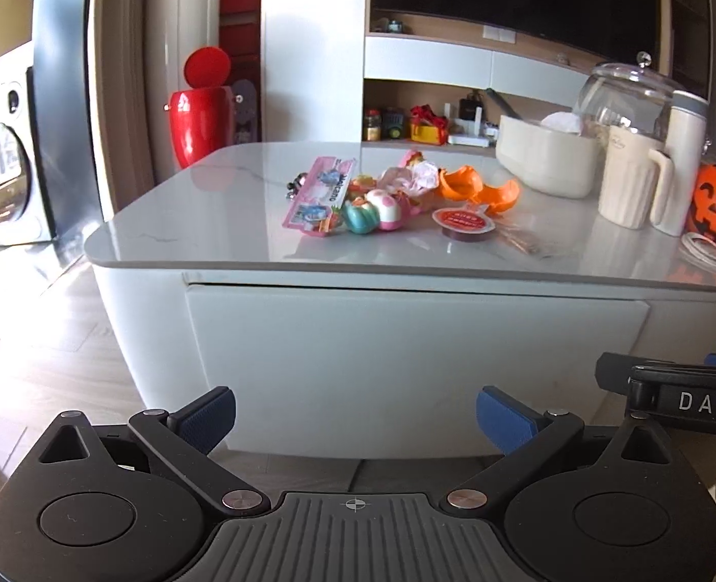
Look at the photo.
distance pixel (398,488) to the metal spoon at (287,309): not in the image
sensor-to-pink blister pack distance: 0.345m
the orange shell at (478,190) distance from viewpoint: 0.407m
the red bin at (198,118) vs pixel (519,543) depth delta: 1.124m
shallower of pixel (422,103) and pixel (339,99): pixel (339,99)
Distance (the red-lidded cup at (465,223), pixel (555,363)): 0.166m
